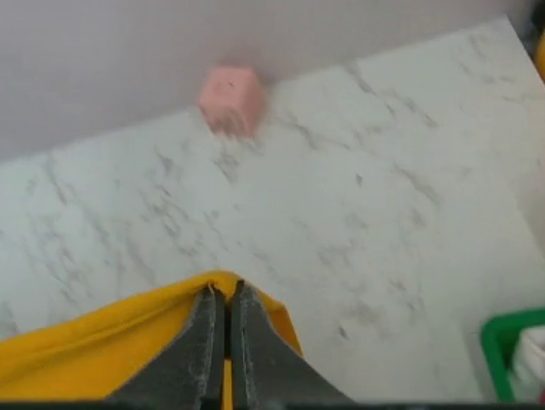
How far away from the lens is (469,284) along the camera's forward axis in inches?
22.40

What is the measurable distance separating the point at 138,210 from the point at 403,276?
0.345m

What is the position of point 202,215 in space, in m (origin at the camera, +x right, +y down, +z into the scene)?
(-0.088, 0.013, 0.697)

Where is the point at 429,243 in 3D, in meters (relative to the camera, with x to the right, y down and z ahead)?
(0.164, 0.041, 0.602)

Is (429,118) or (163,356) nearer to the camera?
(163,356)

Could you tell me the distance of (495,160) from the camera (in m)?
0.636

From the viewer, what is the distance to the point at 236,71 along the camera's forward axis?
27.16 inches

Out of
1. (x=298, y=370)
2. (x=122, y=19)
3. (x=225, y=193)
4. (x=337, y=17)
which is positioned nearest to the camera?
(x=298, y=370)

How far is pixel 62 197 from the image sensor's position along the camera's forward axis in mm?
772

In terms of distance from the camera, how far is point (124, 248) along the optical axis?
2.293 feet

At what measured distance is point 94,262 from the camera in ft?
2.290

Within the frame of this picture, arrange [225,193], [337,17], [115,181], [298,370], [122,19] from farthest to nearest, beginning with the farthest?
[115,181] > [225,193] > [337,17] > [122,19] > [298,370]

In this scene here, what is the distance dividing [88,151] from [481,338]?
1.821 ft

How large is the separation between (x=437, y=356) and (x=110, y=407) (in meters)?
0.548

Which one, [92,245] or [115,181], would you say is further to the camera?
[115,181]

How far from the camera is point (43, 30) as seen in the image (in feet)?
1.974

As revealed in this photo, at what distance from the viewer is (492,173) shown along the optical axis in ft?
2.062

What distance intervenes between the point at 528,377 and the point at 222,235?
0.356 metres

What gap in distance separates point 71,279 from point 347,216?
0.352m

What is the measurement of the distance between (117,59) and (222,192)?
0.661ft

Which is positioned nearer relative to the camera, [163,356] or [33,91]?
[163,356]

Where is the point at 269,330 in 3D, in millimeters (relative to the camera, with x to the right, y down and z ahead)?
(-1, 25, 111)

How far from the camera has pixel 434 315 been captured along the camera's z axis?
56.0cm
